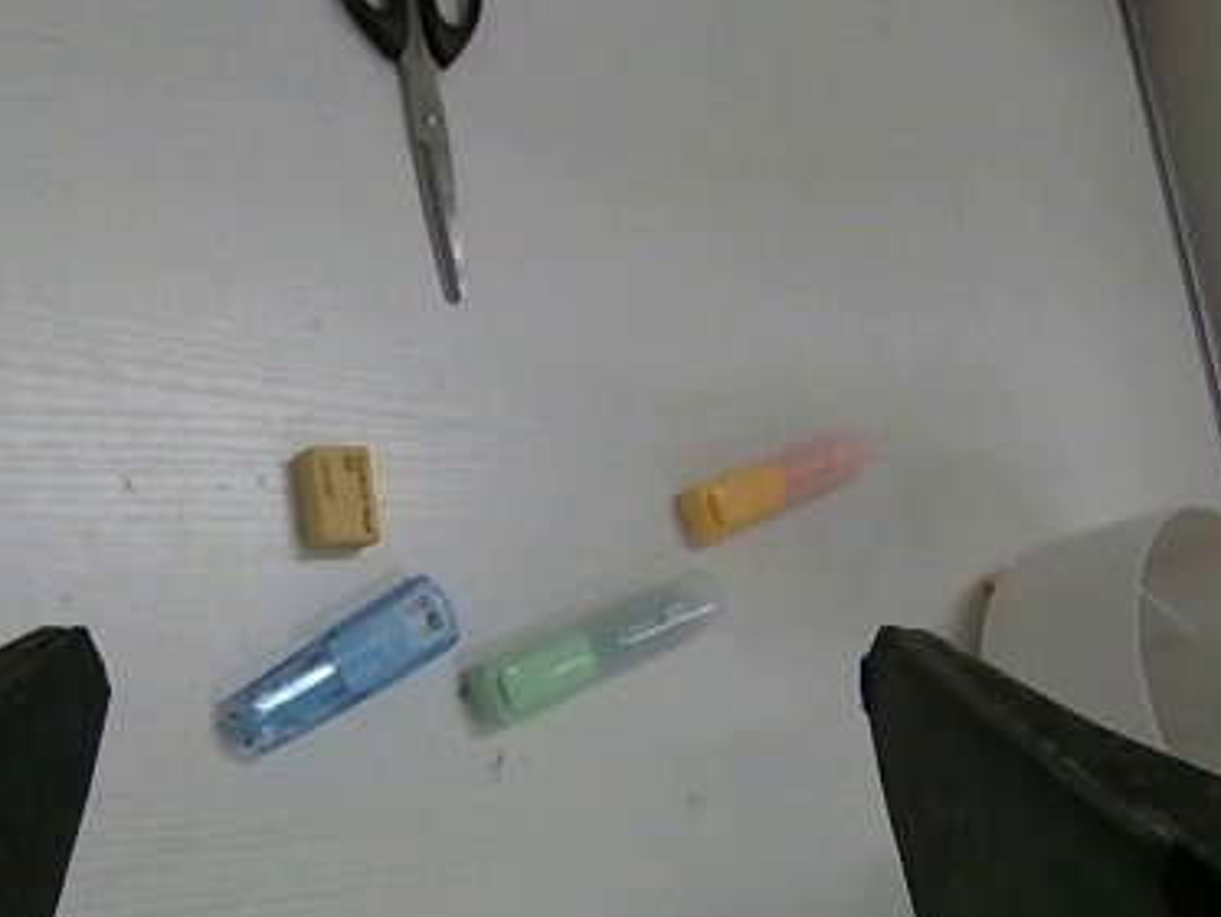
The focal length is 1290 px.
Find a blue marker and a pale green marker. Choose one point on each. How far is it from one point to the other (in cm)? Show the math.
Blue marker: at (404, 627), depth ≈ 41.5 cm
Pale green marker: at (571, 656), depth ≈ 44.6 cm
Gap in the image plane ≈ 5.6 cm
Depth gap = 44.6 − 41.5 = 3.1 cm
Straight-line distance = √(gap in the image plane² + depth gap²) = √(5.6² + 3.1²) = 6.4 cm
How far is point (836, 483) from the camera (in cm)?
56.6
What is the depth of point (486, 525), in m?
0.458
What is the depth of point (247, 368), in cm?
41.9
